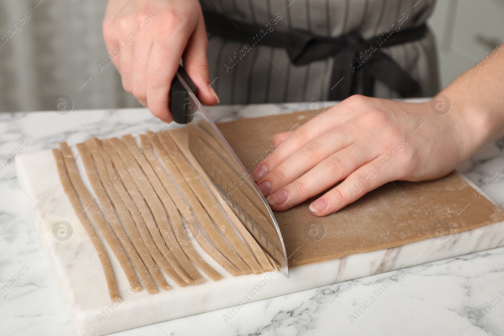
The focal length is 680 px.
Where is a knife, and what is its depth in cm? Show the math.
Position in the image: (225, 168)
Endpoints: (172, 82), (287, 277)
Apparent size = sqrt((287 - 172)^2 + (277 - 82)^2) = 226 px
Physical size: about 20.0 cm
Depth = focal length * physical size / apparent size = 680 * 20.0 / 226 = 60.2 cm
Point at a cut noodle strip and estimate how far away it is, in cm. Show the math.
Position in the image: (87, 226)
Endpoints: (53, 149), (120, 299)
Apparent size = sqrt((120 - 53)^2 + (299 - 149)^2) = 164 px
Physical size: about 13.5 cm
Depth = focal length * physical size / apparent size = 680 * 13.5 / 164 = 56.0 cm
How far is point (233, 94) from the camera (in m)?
0.889
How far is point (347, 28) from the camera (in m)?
0.815
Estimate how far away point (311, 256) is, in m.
0.546
